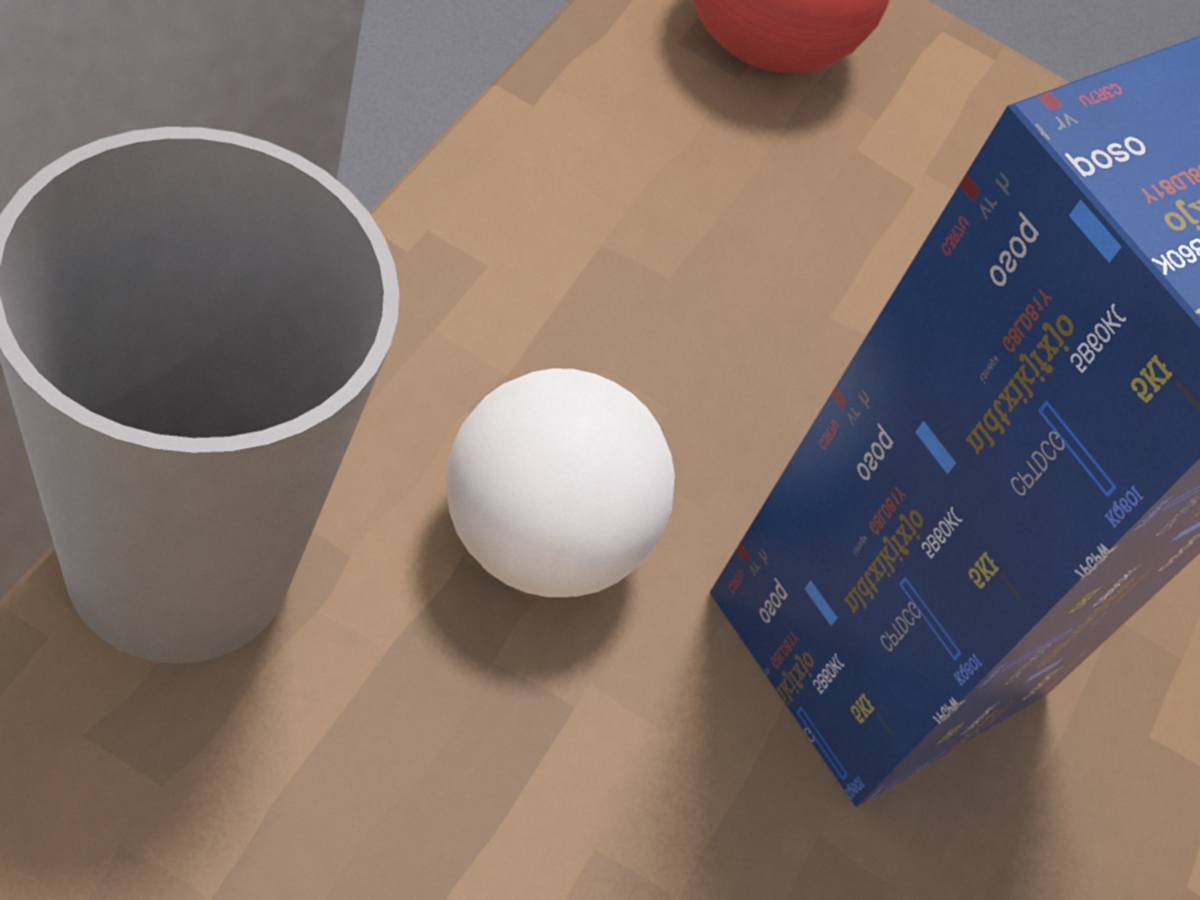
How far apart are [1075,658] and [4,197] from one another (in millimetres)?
376

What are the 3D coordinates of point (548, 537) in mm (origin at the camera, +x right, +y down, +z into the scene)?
(-12, 21, 403)

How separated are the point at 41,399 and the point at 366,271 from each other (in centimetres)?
7.2

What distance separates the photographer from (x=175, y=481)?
32.1 centimetres

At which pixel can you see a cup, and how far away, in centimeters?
[188,343], 39.7 centimeters

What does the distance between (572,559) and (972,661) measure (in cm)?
9.6

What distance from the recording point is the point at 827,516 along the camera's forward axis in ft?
1.296

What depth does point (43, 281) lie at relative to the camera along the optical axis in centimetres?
35.0

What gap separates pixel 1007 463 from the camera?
336 mm

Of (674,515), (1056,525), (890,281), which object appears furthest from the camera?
(890,281)

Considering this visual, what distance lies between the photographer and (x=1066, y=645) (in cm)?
40.0

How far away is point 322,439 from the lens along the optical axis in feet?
1.080

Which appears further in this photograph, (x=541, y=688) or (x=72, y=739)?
(x=541, y=688)

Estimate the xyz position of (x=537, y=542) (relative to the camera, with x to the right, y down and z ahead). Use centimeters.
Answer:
(-1.5, 2.2, 40.4)

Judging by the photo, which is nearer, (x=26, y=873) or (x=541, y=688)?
(x=26, y=873)

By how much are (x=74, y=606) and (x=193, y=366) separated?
65 mm

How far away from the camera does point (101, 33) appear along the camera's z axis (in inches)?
22.57

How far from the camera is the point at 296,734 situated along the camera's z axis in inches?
16.06
